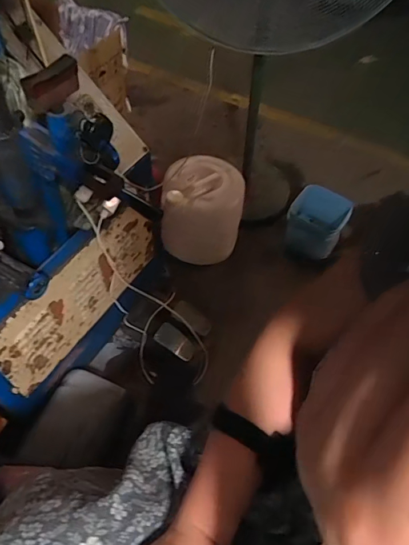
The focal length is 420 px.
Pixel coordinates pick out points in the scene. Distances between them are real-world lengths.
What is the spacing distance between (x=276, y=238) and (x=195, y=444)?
1.257 metres

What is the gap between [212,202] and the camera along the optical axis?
1.425 metres

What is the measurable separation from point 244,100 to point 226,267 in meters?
1.182

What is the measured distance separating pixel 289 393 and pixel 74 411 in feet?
3.004

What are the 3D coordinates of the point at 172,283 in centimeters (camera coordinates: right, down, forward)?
(-12.4, 4.3, 160.1)

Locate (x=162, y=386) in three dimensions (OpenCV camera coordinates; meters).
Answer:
(-0.139, 0.377, 1.376)

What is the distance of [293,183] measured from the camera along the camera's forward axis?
2.100 m

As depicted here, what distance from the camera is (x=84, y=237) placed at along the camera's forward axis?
983 mm

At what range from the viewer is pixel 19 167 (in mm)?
797

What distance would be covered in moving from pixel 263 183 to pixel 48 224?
3.730 ft

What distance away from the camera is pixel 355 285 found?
1.774 metres

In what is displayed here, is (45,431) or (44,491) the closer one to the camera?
(44,491)

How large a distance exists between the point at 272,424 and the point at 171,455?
13.1 centimetres

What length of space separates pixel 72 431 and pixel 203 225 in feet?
2.644

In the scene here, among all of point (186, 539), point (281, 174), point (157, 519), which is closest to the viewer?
point (186, 539)

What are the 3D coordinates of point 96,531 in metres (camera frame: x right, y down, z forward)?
(-0.099, 0.238, 0.381)

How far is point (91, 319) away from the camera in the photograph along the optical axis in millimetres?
1180

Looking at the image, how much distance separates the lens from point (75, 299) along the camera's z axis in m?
1.059

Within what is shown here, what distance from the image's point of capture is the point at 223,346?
1.680 metres

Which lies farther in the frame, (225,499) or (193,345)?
(193,345)

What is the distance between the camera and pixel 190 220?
4.934 feet

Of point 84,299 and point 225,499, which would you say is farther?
point 84,299

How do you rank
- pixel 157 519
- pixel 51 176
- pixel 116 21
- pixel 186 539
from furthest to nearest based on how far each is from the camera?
pixel 116 21
pixel 51 176
pixel 157 519
pixel 186 539
